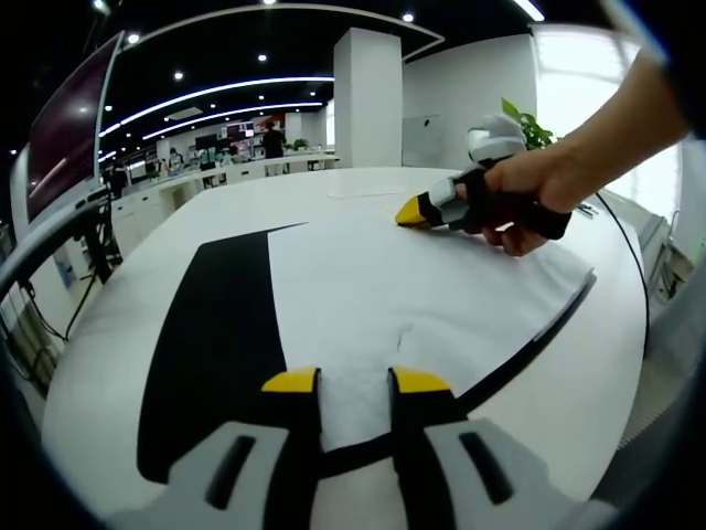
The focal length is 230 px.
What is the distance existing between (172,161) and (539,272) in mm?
6200

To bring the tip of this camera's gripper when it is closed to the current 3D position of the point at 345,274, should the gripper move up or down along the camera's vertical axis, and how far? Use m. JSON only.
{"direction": "up", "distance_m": 0.050}

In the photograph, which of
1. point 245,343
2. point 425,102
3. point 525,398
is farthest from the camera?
point 425,102

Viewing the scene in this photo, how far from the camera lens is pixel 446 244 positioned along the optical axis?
25.3cm

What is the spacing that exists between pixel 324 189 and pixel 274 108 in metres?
6.94

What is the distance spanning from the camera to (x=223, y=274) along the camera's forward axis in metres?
0.22

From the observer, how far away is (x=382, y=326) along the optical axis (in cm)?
15.2

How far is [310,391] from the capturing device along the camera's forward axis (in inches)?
3.48

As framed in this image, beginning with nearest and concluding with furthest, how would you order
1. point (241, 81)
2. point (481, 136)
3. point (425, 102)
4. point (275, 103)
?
point (481, 136) → point (425, 102) → point (241, 81) → point (275, 103)

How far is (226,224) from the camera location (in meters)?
0.37

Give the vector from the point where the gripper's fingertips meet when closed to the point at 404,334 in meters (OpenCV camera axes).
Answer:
(0.028, -0.014, 0.028)

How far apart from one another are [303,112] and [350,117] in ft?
15.80

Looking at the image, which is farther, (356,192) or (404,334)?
(356,192)

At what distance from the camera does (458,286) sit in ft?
0.60

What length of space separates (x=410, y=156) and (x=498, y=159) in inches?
147.21

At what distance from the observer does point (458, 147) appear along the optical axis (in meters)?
2.66

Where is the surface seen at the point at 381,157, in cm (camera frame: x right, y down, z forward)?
(33.0, -139.5, 278.8)

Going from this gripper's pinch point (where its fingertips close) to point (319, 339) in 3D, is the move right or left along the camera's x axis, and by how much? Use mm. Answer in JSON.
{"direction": "left", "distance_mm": 27}

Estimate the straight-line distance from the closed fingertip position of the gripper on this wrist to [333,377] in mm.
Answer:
16

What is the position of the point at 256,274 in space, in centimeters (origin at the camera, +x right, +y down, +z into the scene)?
(-10.0, 1.0, 21.9)

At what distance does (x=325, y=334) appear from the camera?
148 millimetres

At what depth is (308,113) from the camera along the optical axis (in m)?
5.92

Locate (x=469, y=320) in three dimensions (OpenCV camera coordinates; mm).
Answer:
(80, 39, 146)

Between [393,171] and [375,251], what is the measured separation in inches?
32.28

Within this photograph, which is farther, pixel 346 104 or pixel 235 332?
pixel 346 104

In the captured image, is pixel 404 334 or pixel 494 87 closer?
pixel 404 334

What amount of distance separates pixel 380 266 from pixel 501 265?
5.03 inches
